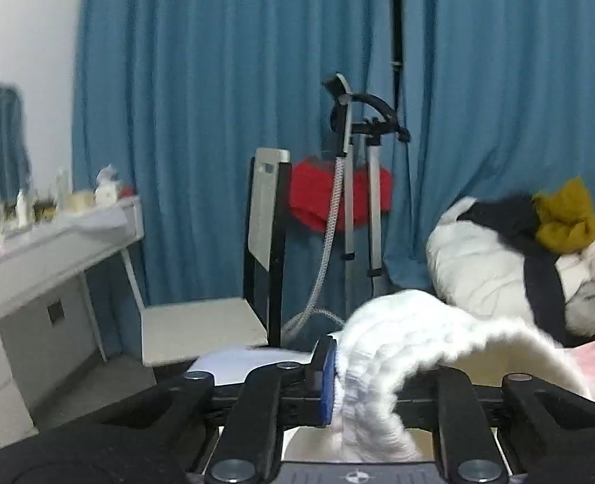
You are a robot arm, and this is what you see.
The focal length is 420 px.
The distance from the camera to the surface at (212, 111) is 166.5 cm.
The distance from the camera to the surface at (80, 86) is 177.8 cm.
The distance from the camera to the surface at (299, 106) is 158.1 cm.
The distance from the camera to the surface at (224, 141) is 167.7 cm.
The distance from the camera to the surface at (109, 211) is 143.8 cm.
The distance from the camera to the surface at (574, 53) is 115.3 cm.
